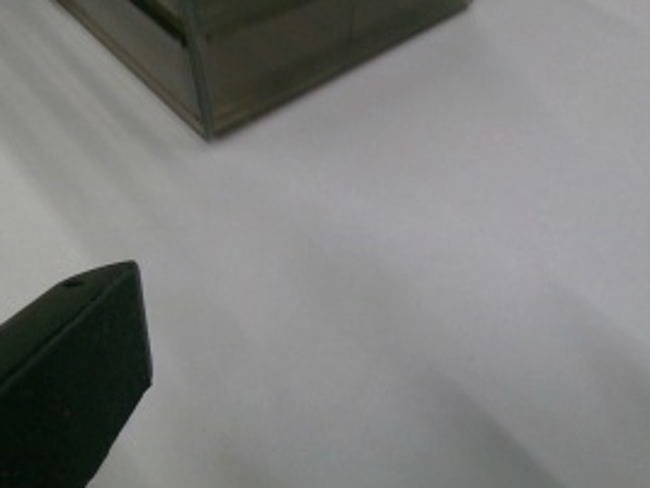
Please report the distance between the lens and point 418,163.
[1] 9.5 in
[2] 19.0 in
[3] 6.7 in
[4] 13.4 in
[3]
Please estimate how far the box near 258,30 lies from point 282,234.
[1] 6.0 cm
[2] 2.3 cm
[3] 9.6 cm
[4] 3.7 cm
[1]
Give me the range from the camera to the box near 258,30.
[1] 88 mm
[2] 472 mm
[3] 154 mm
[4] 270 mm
[3]
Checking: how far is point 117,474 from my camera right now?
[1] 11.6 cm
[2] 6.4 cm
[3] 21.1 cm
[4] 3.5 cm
[1]
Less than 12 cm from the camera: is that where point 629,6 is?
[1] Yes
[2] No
[2]
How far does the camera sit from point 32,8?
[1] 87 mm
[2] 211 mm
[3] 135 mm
[2]
